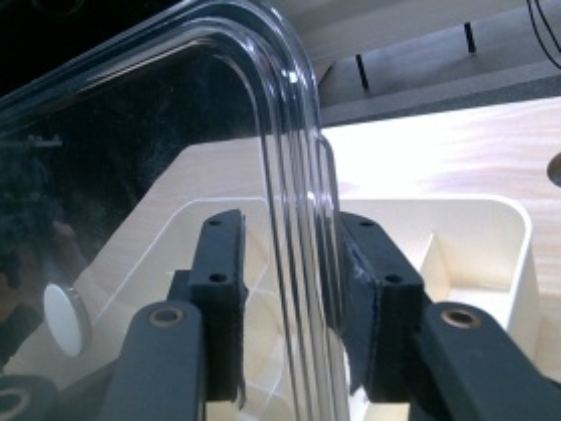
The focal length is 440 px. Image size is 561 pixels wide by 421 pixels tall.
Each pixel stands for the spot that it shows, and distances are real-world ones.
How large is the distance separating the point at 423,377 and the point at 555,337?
0.23 m

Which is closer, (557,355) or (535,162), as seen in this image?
(557,355)

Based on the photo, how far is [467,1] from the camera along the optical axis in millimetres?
1314

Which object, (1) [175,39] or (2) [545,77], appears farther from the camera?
(2) [545,77]

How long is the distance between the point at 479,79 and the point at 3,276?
157.9cm

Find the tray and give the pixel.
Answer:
(509, 252)

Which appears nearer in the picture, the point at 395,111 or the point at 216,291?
the point at 216,291

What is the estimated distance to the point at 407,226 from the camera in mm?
284

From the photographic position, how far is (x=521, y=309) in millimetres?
216

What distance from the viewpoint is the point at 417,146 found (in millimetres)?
425

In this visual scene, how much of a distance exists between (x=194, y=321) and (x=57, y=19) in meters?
1.50

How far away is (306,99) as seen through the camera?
0.299ft

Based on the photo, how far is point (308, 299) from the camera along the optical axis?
0.09 metres

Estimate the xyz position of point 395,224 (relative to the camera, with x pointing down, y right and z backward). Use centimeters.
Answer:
(0.9, 7.3, -28.9)

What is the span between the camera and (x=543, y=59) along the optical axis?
1416 mm

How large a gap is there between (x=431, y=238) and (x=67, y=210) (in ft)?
0.69

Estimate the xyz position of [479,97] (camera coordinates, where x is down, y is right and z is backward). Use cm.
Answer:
(-36.1, 63.4, -145.6)

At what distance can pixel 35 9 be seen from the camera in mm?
1229
